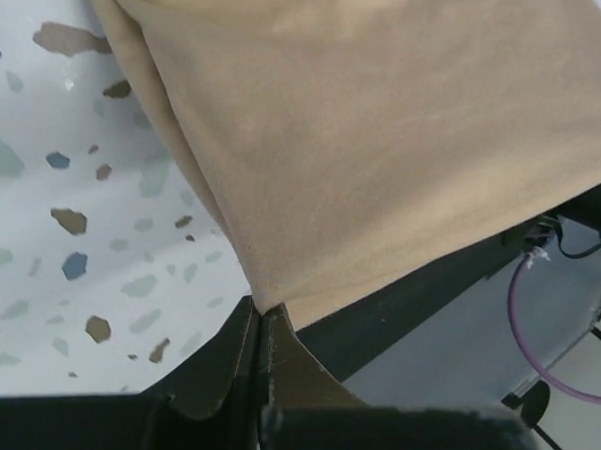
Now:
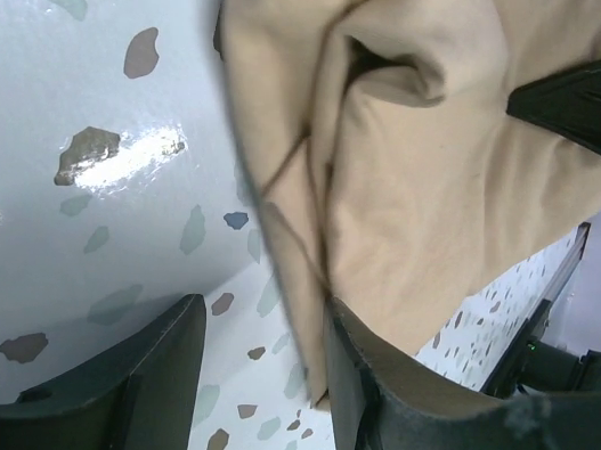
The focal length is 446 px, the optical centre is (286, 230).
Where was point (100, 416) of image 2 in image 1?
on the gripper
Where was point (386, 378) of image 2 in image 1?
on the gripper
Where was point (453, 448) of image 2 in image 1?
on the gripper
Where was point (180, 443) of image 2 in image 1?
on the gripper
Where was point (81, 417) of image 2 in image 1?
on the gripper
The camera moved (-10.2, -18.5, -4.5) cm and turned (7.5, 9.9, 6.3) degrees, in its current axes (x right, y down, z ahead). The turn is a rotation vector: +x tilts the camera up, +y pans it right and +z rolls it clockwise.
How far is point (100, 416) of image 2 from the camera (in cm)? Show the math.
Match in image 1: it moves with the camera, so can't triangulate
Estimated depth ≈ 6.2 cm
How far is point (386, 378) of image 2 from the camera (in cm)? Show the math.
Match in image 1: it moves with the camera, so can't triangulate
Estimated depth ≈ 8.0 cm
